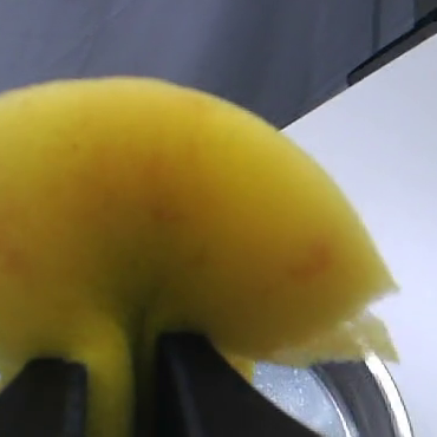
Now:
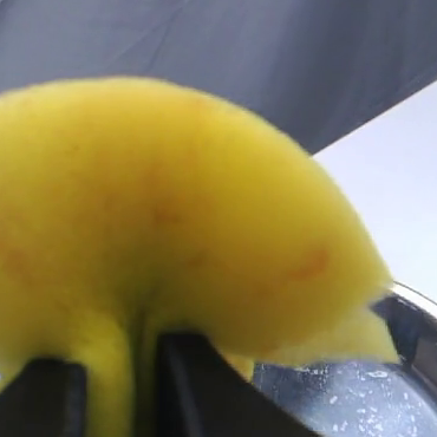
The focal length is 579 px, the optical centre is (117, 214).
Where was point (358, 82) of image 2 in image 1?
[272, 90]
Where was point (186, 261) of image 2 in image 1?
moved
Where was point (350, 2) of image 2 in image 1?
[263, 18]
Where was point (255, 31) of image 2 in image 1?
[178, 42]
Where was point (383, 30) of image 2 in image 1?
[293, 43]
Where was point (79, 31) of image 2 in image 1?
[11, 40]
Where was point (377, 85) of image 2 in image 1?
[289, 93]
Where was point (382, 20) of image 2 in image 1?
[292, 34]
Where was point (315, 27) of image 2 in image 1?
[233, 40]
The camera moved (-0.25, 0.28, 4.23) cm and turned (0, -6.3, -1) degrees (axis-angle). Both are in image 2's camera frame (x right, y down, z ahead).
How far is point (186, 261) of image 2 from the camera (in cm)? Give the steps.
In image 1: it moved, so can't triangulate
Depth by eye ≈ 10.6 cm
